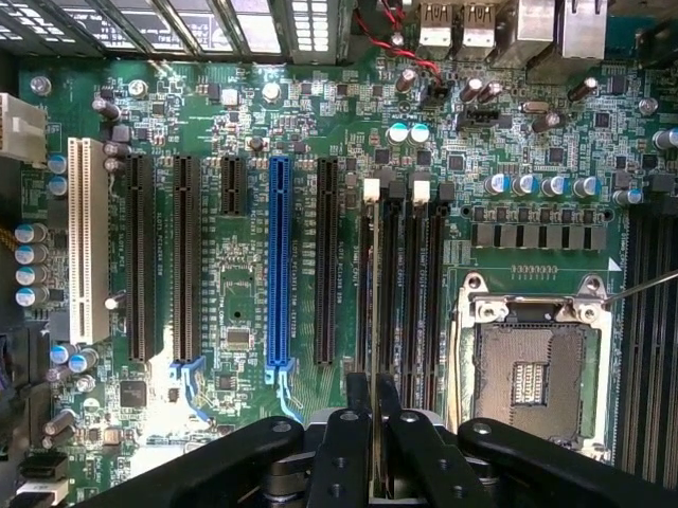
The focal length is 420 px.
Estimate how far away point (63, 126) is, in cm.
18.1
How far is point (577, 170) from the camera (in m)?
0.189
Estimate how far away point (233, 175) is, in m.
0.177
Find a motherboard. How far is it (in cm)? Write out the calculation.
Pixel: (267, 232)
Edge pixels: (31, 280), (625, 265)
Size in the image = sqrt((625 - 31)^2 + (280 - 265)^2) = 594 px
Actual size ≈ 26.5 cm
Depth = focal length * actual size / size in the image = 420 * 26.5 / 594 = 18.7 cm
